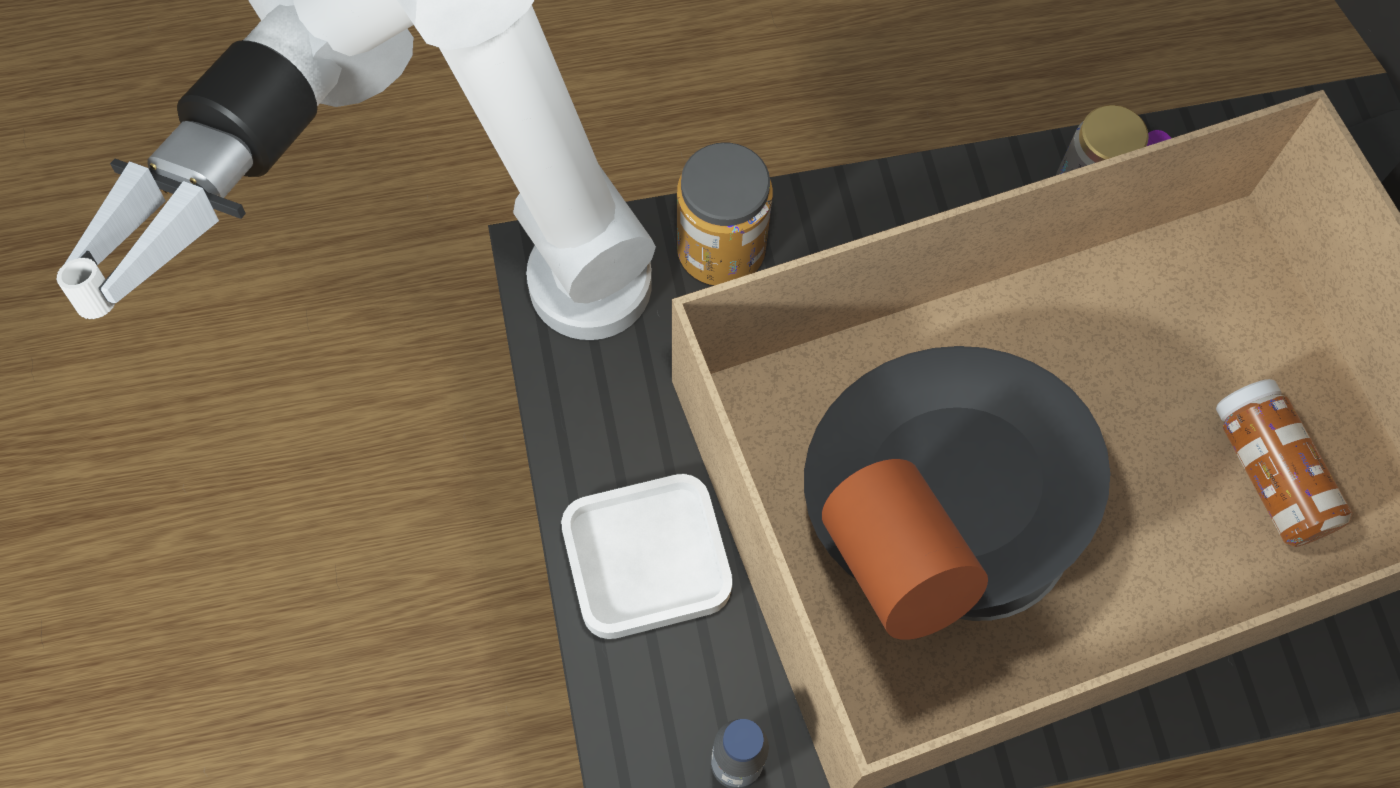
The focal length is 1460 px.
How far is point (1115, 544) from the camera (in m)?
1.278
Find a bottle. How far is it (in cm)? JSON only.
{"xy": [739, 753], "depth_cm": 108.8}
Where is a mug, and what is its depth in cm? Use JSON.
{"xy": [903, 549], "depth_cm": 105.8}
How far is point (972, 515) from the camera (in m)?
1.203
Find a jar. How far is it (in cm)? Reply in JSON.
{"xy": [723, 213], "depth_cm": 125.5}
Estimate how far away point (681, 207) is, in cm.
127.9
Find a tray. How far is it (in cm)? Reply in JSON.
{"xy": [646, 556], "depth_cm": 126.6}
